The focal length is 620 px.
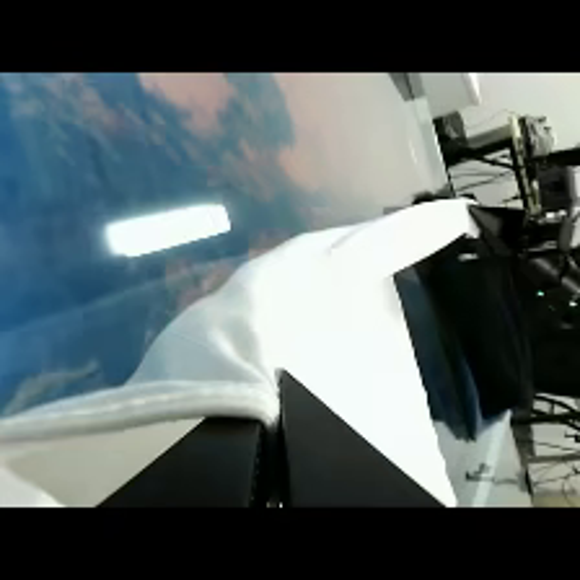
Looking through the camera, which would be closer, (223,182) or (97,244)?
(97,244)

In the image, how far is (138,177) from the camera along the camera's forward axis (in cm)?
38.5

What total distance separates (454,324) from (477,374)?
8.3 cm

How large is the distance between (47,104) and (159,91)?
107 mm

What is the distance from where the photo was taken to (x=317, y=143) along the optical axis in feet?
2.137

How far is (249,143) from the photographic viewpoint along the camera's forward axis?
0.521 metres

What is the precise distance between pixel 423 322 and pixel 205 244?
0.500 meters

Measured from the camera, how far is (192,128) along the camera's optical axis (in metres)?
0.449

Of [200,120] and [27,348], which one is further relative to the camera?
[200,120]

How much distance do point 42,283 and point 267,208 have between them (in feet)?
0.849

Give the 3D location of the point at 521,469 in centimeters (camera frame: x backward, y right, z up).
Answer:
(-126.3, 51.1, -34.6)

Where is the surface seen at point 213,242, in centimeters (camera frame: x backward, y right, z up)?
(-44.4, -4.0, 4.1)

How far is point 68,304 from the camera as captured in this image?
31.7cm

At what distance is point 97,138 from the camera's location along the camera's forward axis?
359mm

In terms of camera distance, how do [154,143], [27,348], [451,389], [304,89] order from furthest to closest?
[451,389]
[304,89]
[154,143]
[27,348]

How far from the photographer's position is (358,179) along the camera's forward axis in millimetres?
743

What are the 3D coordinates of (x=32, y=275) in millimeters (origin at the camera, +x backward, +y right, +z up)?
(-300, -115, 12)

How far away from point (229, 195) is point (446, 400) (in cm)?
54.8

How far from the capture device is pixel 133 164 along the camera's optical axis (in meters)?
0.383

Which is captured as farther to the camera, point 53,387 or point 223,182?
point 223,182

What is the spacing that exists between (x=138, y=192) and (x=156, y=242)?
3.2 cm

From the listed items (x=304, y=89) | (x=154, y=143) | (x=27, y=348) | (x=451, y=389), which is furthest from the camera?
(x=451, y=389)

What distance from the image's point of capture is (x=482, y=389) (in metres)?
0.928
